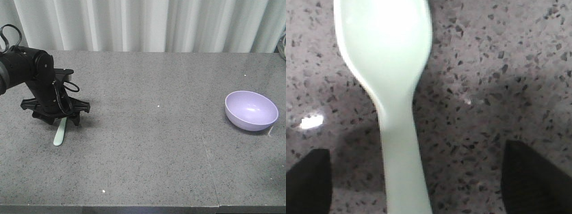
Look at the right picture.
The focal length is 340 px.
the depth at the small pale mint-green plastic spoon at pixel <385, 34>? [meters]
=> 0.112 m
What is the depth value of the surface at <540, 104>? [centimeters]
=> 12.9 cm
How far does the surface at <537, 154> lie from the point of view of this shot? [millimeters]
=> 110 mm
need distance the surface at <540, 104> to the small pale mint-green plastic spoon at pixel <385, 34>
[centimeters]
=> 6.3 cm
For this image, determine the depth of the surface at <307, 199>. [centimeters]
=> 9.9 cm
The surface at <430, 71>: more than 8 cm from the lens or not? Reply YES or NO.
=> YES
